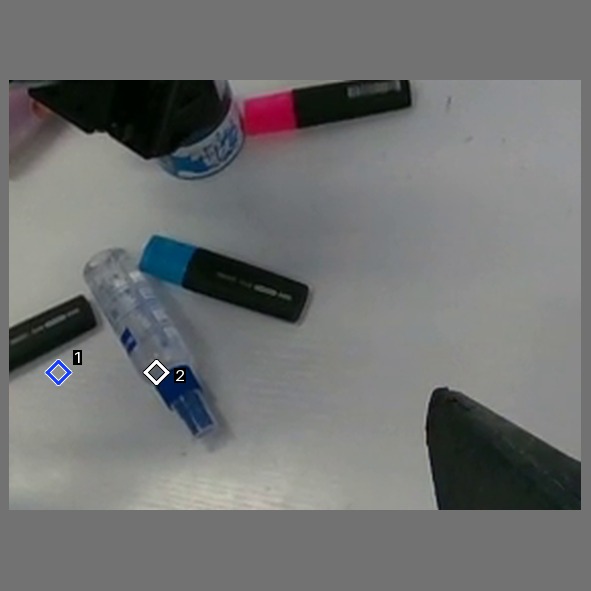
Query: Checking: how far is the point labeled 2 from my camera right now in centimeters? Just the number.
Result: 44.4
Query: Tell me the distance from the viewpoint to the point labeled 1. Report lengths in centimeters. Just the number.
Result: 48.3
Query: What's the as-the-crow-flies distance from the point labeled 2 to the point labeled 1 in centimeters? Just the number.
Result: 7.9
